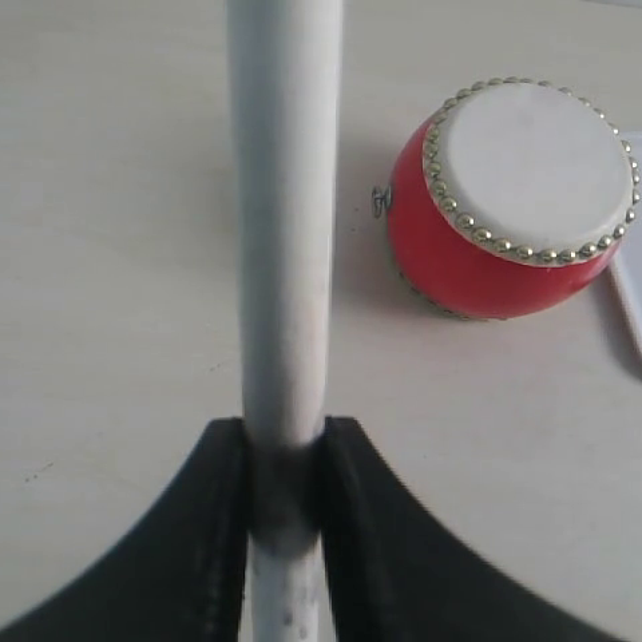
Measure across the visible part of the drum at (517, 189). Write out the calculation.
True span ≈ 14.4 cm
Edges: (431, 298), (588, 102)
Span in pixels = √((588 - 431)² + (298 - 102)²) = 251 px
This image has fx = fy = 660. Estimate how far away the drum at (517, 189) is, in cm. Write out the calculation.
Distance = focal length · true span / span in pixels = 660 · 14.4 / 251 = 37.9 cm
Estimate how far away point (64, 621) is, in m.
0.062
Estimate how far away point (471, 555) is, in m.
0.075
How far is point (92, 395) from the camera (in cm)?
40.4
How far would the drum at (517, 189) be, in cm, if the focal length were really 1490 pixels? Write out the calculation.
Distance = focal length · true span / span in pixels = 1490 · 14.4 / 251 = 85.5 cm
